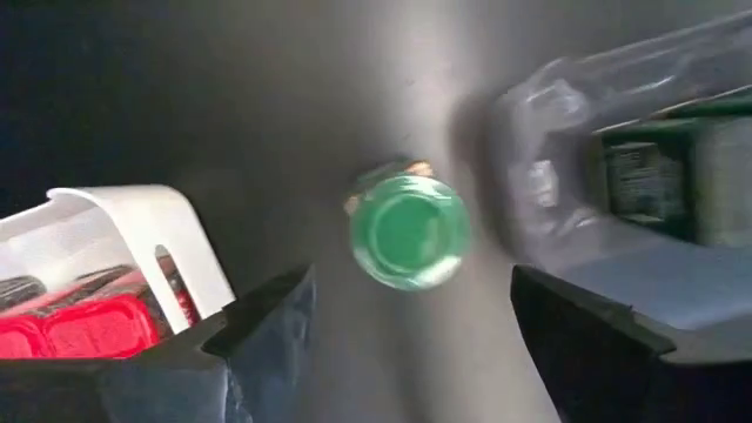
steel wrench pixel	not visible
lone green-lidded jar pixel	(410, 230)
